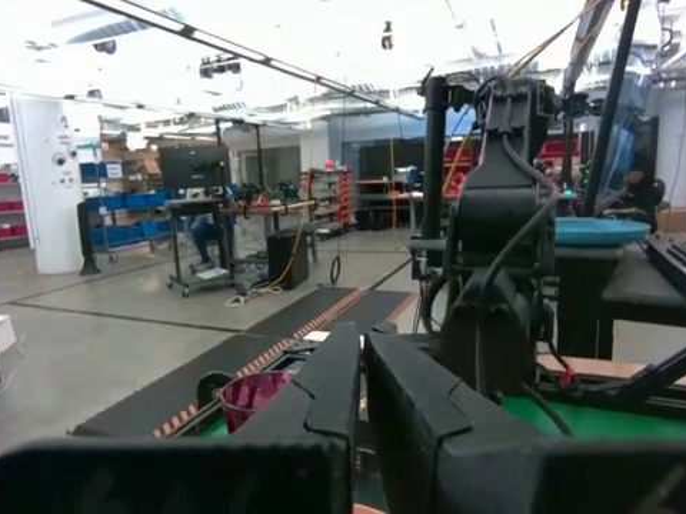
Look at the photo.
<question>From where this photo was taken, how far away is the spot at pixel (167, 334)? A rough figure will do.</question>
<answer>11 ft</answer>
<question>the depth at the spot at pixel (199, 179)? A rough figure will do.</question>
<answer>15 ft</answer>
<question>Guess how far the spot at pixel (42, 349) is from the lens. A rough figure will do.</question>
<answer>11 ft</answer>
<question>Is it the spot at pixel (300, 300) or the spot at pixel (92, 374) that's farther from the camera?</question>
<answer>the spot at pixel (300, 300)</answer>
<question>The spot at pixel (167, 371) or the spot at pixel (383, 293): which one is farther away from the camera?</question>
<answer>the spot at pixel (383, 293)</answer>
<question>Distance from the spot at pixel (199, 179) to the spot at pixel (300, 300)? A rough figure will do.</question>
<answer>5 ft</answer>
